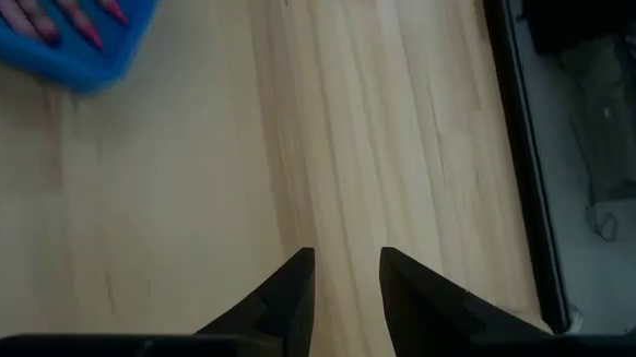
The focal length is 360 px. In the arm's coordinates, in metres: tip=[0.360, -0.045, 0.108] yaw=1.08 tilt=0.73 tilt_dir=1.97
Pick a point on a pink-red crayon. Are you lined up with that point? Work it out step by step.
Pink-red crayon: at (83, 23)
Spot straight below the gripper: (235, 261)
Offset right in the image ~ -0.088 m
Offset up in the image ~ 0.118 m
Image right, in the arm's axes = (cos(yaw), sin(yaw)) = (cos(1.08), sin(1.08)) = (0.471, 0.882)
Image up, in the arm's axes = (-sin(yaw), cos(yaw)) = (-0.882, 0.471)
Move = offset right * image right + offset up * image up = -0.088 * (0.471, 0.882) + 0.118 * (-0.882, 0.471) = (-0.146, -0.022) m
Goal = tip + move = (0.360, -0.045) + (-0.146, -0.022) = (0.214, -0.067) m
Distance to move = sqrt((-0.146)**2 + (-0.022)**2) = 0.148 m
Lined up (within 0.02 m)? 0.148 >= 0.02, so no
